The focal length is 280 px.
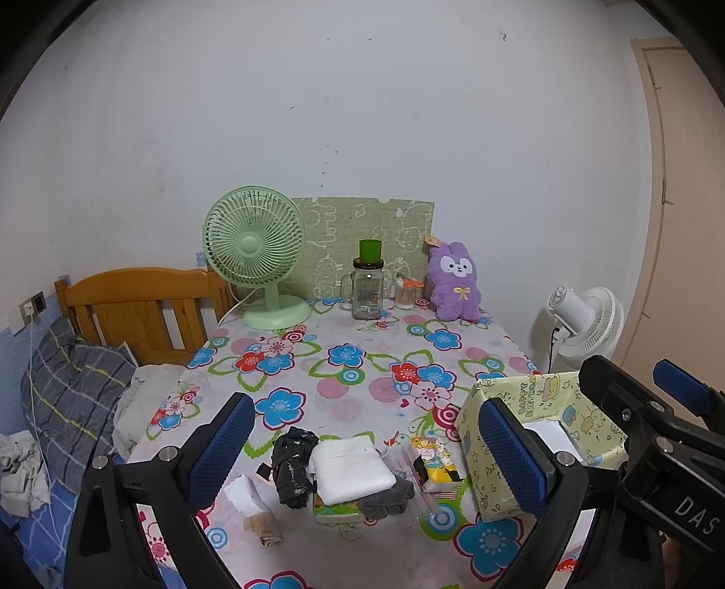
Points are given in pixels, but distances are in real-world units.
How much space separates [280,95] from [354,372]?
0.711 meters

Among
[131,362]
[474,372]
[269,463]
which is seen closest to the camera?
[269,463]

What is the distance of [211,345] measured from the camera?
54.5 cm

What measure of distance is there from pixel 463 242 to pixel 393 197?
241mm

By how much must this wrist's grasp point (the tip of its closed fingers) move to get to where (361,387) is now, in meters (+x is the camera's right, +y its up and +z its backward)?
(-0.006, -0.083, -0.325)

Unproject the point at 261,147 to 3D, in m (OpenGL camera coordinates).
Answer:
(-0.275, 0.446, -0.599)

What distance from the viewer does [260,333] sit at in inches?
23.84

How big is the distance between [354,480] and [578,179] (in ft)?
3.507

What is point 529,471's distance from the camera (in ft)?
0.214

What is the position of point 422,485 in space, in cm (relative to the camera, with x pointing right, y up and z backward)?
(6.3, -18.7, -26.5)

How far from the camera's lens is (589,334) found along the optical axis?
0.655m

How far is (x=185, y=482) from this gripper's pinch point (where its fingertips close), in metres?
0.091

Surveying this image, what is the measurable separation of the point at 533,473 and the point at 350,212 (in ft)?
2.369

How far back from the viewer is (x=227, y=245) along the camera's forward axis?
0.488 meters

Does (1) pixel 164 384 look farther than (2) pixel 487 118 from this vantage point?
No

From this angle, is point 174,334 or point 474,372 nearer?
point 474,372

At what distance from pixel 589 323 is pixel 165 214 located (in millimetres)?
1342

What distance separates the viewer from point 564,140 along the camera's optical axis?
0.606m

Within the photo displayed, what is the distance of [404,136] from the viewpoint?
61.7cm

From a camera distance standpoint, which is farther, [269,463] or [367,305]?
[367,305]

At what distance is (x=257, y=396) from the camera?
1.382ft

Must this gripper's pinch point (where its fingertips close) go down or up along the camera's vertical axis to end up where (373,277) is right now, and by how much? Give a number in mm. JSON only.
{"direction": "up", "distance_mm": 126}

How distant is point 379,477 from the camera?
0.766 ft

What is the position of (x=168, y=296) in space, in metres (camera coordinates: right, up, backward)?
(-0.615, 0.064, -0.714)

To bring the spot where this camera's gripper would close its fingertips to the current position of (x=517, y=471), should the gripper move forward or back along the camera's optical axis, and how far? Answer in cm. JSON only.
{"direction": "back", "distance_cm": 5.8}

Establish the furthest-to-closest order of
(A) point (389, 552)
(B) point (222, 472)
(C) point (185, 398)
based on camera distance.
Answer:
(C) point (185, 398), (A) point (389, 552), (B) point (222, 472)

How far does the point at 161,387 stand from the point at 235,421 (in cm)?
62.1
